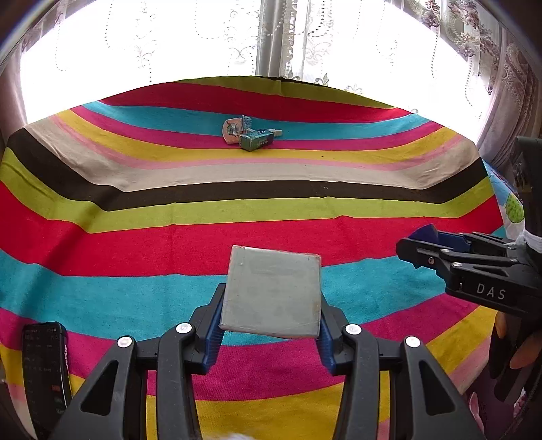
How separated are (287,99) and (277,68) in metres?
0.101

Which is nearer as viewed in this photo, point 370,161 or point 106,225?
point 106,225

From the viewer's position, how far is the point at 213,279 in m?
0.174

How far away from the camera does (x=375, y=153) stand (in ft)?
1.314

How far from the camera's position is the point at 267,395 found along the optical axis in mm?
110

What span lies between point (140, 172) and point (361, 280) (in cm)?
35.4

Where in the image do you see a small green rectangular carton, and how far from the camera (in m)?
(256, 141), 0.364 m

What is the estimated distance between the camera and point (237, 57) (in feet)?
1.235

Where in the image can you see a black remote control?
[46,376]

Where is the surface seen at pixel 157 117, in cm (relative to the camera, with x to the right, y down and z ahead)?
(-23.1, -24.2, 34.4)

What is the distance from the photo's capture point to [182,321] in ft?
0.467

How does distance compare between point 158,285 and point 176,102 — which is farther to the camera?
point 176,102

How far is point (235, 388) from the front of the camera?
0.365 feet

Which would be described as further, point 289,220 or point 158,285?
point 289,220

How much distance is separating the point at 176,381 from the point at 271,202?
22.9 centimetres

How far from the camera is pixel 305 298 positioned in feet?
0.283

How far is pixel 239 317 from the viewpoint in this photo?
0.081 meters

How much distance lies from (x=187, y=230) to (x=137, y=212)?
0.084m

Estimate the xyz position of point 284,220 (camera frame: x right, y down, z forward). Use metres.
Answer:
(0.019, -0.015, 0.236)

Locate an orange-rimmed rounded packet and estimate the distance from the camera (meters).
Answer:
(232, 130), 0.383 meters
